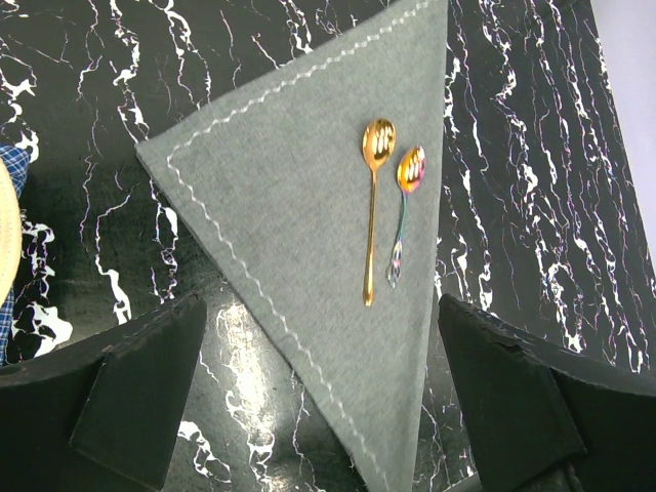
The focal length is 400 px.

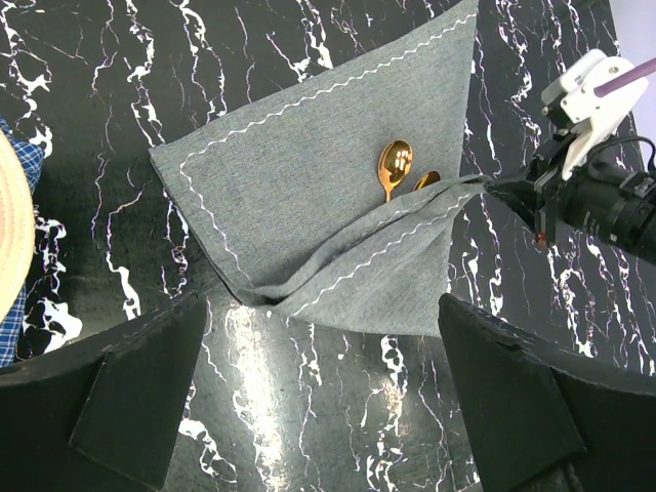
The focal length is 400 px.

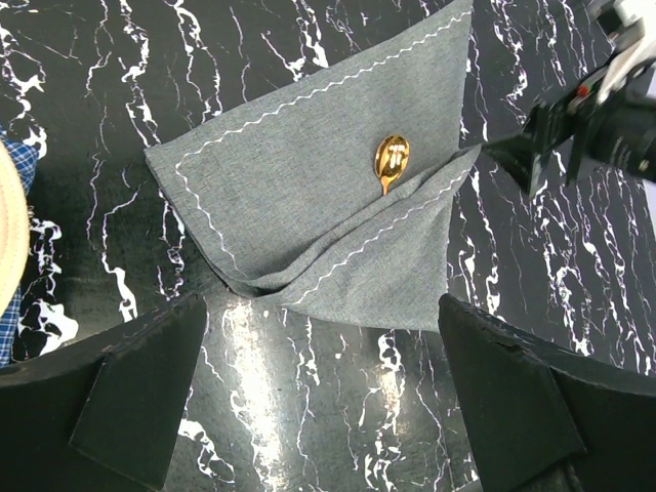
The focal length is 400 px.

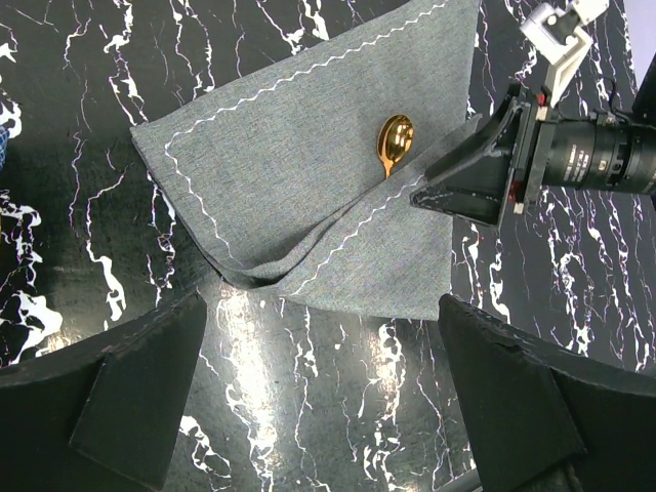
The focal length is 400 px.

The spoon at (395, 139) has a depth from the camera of 42.0 cm.
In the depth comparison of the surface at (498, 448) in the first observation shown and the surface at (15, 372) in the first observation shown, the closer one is the surface at (15, 372) in the first observation shown.
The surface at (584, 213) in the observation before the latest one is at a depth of 61.0 cm.
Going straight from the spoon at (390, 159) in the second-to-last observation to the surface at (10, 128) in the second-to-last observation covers 34.9 cm.
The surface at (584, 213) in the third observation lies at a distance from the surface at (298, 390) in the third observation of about 51.3 cm.
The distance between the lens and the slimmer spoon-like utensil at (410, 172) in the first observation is 46.6 cm.
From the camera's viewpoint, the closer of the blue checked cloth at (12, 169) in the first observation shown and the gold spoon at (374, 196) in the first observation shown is the blue checked cloth.
